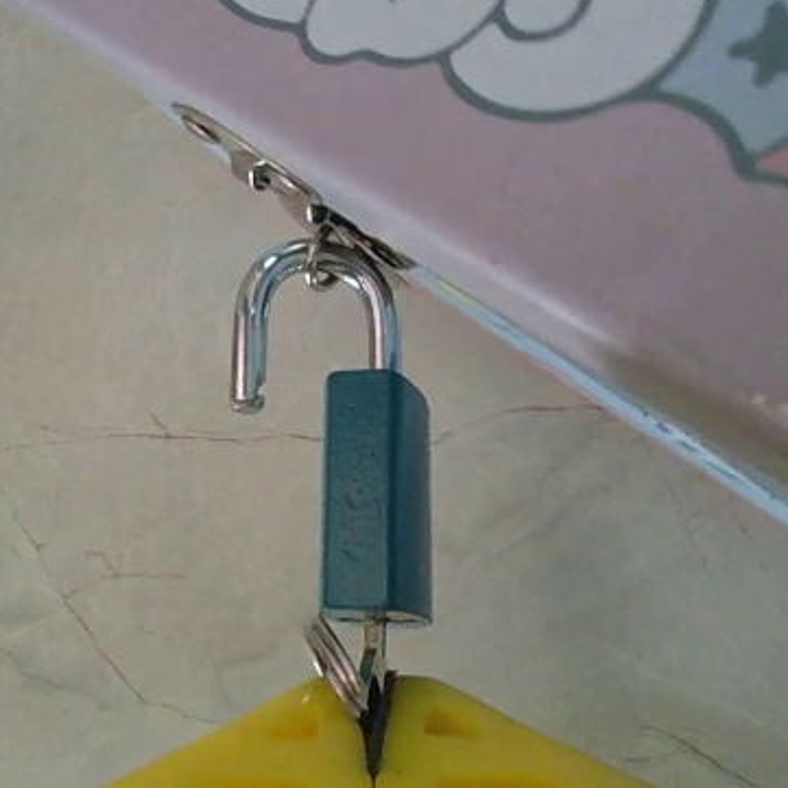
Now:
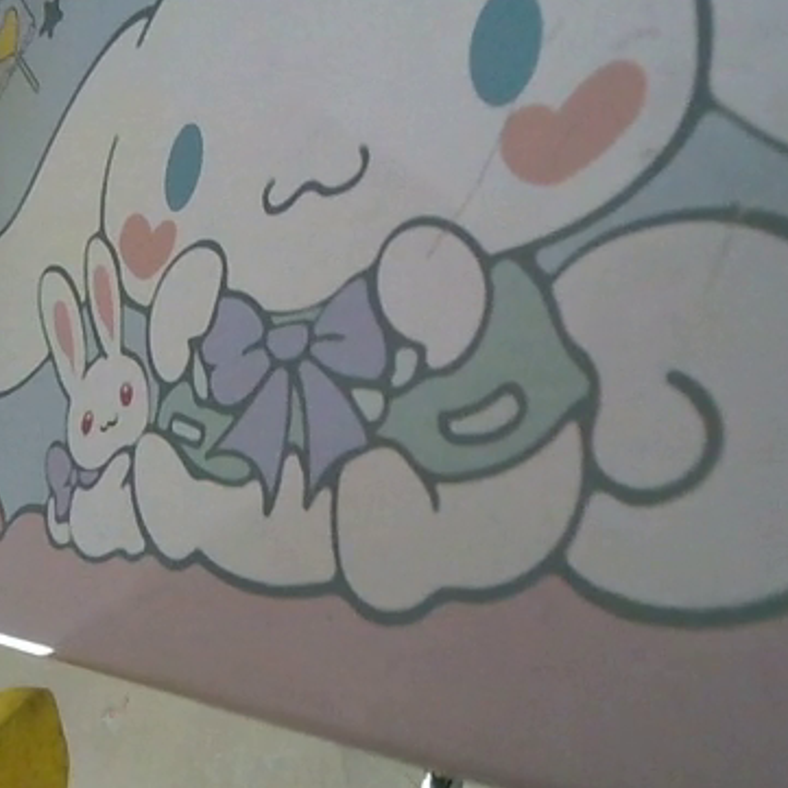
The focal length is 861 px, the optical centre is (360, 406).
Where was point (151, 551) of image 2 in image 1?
moved
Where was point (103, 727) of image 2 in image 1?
out of view
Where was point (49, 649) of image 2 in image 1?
moved
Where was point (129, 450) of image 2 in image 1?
moved
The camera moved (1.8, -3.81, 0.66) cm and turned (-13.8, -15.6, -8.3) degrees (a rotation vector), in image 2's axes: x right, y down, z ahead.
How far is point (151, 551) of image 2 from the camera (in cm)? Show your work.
Match in image 1: it moved, so can't triangulate
Depth by eye ≈ 7.3 cm
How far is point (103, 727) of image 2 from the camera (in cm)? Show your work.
Match in image 1: out of view, so can't triangulate
Depth by eye ≈ 19.9 cm
